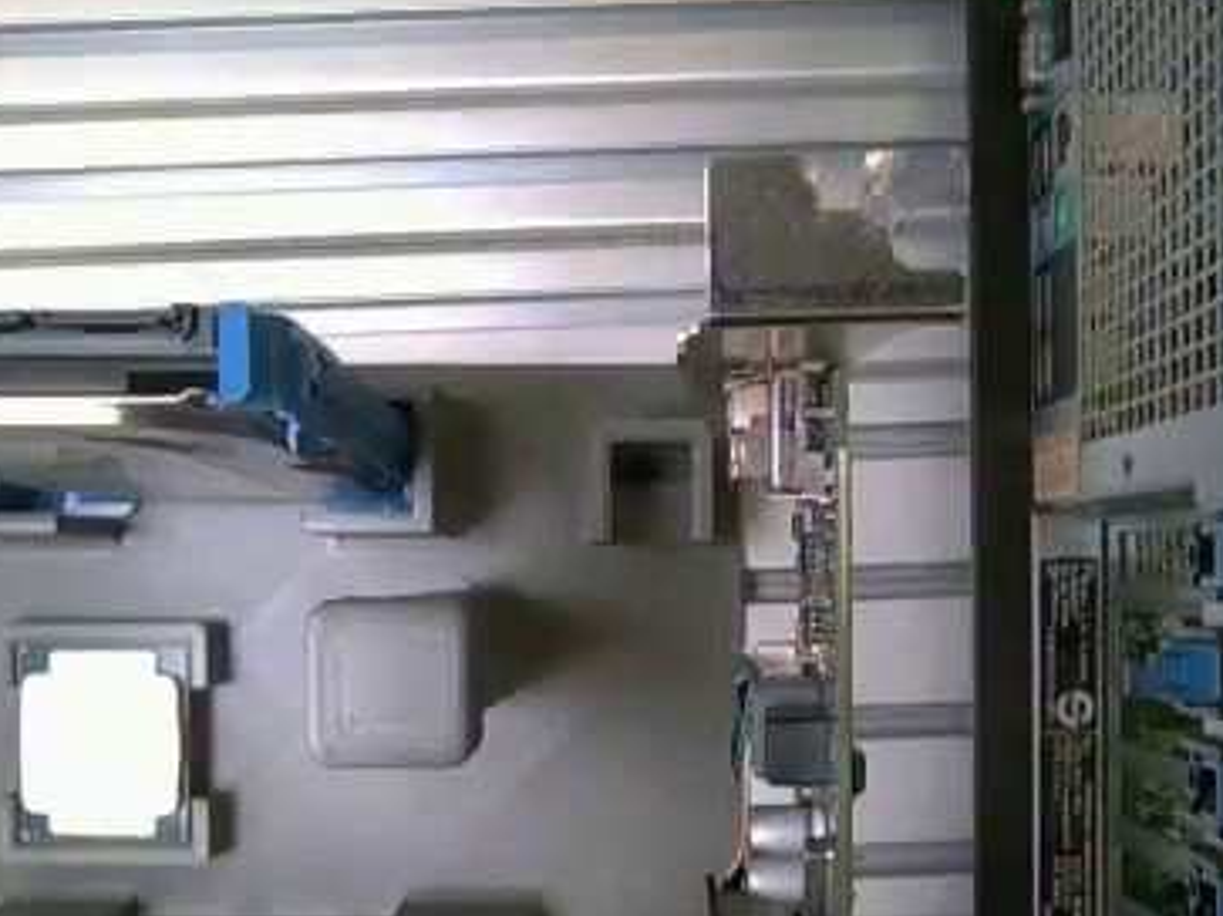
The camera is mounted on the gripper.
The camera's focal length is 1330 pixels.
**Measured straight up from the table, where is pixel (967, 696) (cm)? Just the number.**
0.0

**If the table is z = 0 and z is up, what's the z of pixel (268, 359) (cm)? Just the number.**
15.9

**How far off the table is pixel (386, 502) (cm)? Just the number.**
3.8

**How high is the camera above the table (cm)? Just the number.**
37.3

